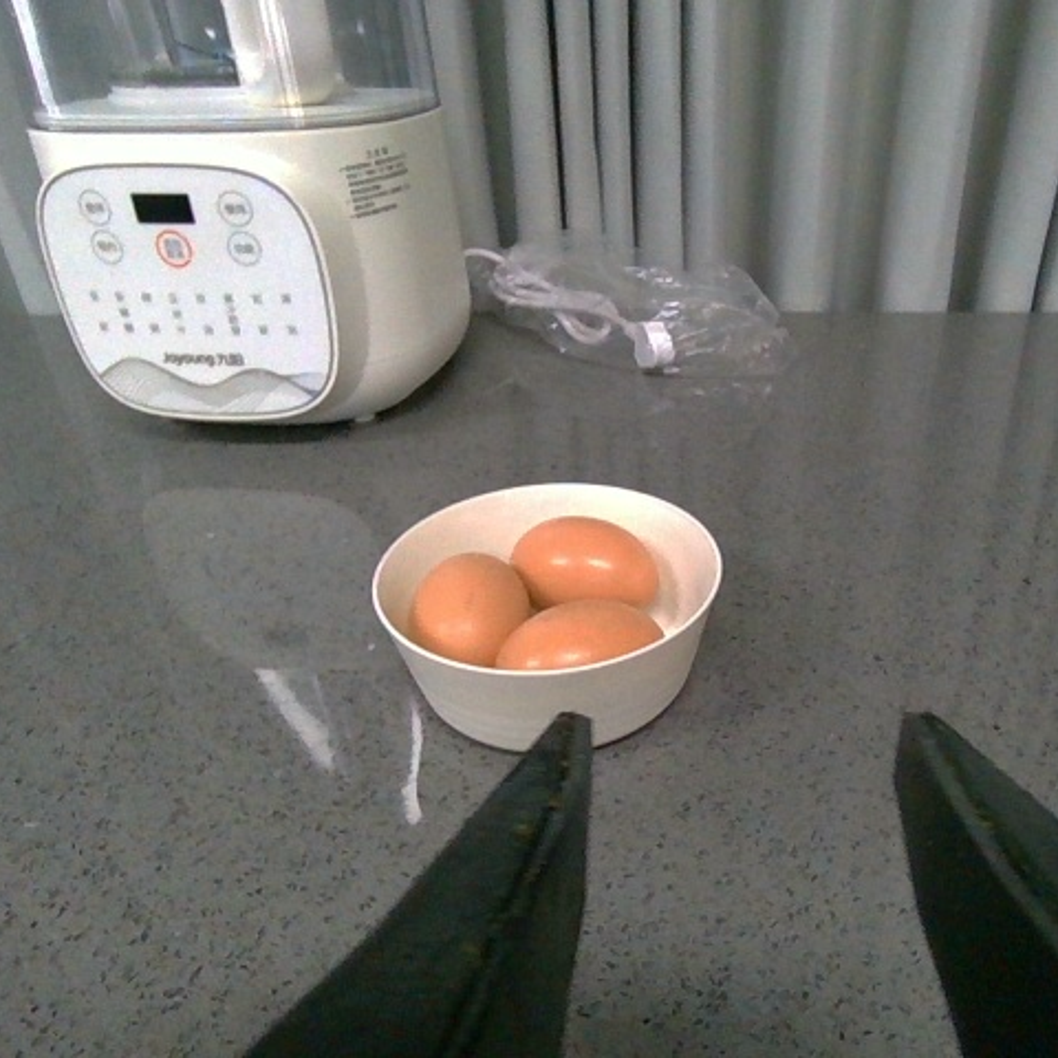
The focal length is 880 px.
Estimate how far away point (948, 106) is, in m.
0.647
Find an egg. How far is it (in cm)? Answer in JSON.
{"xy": [594, 629], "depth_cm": 27.4}
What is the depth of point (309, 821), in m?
0.265
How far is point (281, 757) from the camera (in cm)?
28.8
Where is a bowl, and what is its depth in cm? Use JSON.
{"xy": [501, 706], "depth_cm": 26.4}
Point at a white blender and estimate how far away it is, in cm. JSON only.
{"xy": [250, 219], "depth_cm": 42.4}
